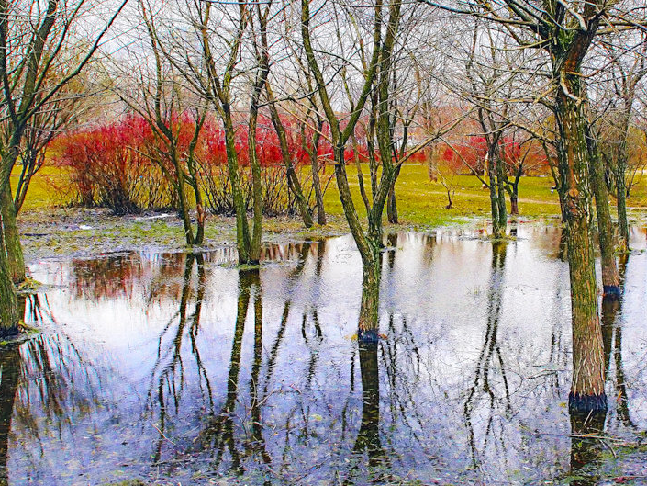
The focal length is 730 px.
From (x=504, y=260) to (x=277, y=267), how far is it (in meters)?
5.42

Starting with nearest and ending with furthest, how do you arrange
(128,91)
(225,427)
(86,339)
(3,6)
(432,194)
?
(225,427) → (3,6) → (86,339) → (128,91) → (432,194)

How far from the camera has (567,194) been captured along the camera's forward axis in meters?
6.44

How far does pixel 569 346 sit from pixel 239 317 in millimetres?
5023

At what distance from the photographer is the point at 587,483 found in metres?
5.28

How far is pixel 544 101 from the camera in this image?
6.82 metres

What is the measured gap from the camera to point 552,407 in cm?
690

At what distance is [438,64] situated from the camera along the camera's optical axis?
9.87 m

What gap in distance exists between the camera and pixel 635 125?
14935mm

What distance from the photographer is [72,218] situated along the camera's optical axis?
2707 centimetres

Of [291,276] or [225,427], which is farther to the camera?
[291,276]

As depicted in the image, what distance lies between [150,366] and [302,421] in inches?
108

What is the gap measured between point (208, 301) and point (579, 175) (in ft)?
25.4

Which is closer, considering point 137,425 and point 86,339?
point 137,425

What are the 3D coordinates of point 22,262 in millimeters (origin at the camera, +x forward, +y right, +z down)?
(13968, -5525, 356)

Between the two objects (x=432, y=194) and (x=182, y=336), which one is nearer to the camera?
(x=182, y=336)

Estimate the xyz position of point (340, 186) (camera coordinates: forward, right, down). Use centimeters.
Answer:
(939, 23, -73)

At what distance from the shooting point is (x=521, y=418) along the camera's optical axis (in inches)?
262

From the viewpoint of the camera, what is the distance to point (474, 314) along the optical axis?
11239 mm

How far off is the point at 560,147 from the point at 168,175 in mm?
15955

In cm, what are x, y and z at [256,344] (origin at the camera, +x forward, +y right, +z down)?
(976, -88, 135)

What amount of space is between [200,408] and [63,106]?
43.3ft

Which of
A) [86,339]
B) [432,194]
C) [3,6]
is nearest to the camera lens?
[3,6]
